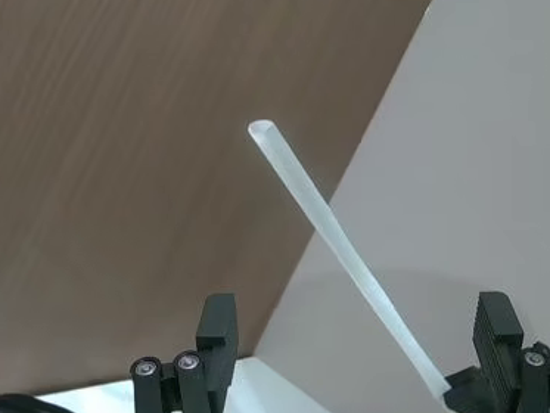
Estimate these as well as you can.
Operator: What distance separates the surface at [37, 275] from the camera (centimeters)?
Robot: The surface at [37, 275] sits 49.2 centimetres from the camera.
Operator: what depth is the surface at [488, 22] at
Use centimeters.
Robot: The surface at [488, 22] has a depth from the camera of 72.0 centimetres.
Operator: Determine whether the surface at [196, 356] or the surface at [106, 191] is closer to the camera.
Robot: Looking at the surface at [196, 356] and the surface at [106, 191], what sits nearer the lens is the surface at [196, 356].
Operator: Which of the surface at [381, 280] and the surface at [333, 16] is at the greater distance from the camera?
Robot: Of the surface at [381, 280] and the surface at [333, 16], the more remote from the camera is the surface at [381, 280].
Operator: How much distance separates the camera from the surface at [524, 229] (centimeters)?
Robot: The range from the camera to the surface at [524, 229] is 68.3 centimetres.
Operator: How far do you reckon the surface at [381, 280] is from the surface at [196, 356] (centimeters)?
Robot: The straight-line distance between the surface at [381, 280] and the surface at [196, 356] is 64.4 centimetres.
